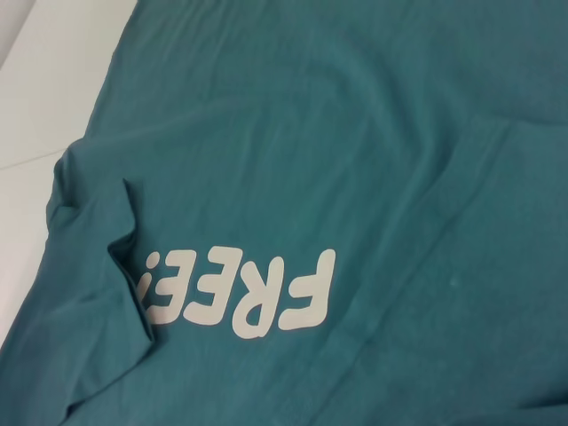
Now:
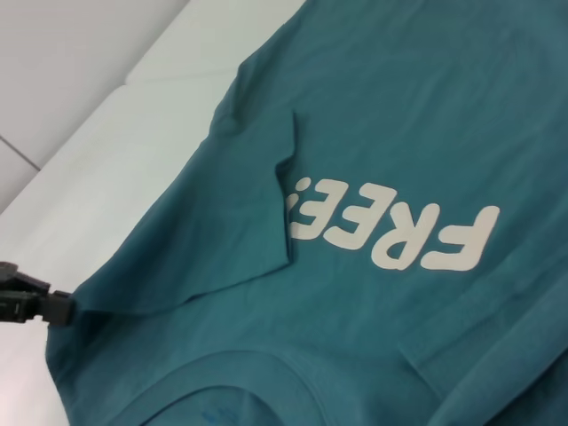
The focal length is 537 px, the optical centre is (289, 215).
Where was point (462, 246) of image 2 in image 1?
[311, 298]
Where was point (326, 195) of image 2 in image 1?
[177, 268]
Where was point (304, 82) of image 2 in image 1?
[130, 144]
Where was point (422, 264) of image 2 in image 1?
[279, 326]
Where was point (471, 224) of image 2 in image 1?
[314, 272]
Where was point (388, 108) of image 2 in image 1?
[216, 160]
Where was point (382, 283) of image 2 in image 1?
[249, 356]
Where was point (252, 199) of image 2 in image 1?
[104, 289]
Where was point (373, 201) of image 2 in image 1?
[222, 265]
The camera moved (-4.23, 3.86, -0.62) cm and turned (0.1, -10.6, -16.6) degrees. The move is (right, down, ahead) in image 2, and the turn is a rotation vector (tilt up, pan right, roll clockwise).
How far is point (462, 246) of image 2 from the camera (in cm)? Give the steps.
In image 1: (311, 298)
Lens distortion: small
Corrected for the turn = (311, 298) rotated by (-0.1, 10.6, 16.6) degrees = (385, 318)
Disparity in x = 385 - 462 = -77 px
Pixels from centre = 385 - 289 = 96 px
Depth = (focal length * move right - pixels from centre * move ahead) / disparity = (537 * (-4.23) - 96 * (-0.62)) / (-77) = (-2271.51 - (-59.52)) / (-77) = -2211.99 / (-77) = 28.7 cm
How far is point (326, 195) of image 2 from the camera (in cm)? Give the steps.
In image 1: (177, 268)
Lens distortion: small
Corrected for the turn = (177, 268) rotated by (-0.1, 10.6, 16.6) degrees = (266, 248)
Disparity in x = 266 - 326 = -60 px
Pixels from centre = 266 - 289 = -23 px
Depth = (focal length * move right - pixels from centre * move ahead) / disparity = (537 * (-4.23) - (-23) * (-0.62)) / (-60) = (-2271.51 - 14.26) / (-60) = -2285.77 / (-60) = 38.1 cm
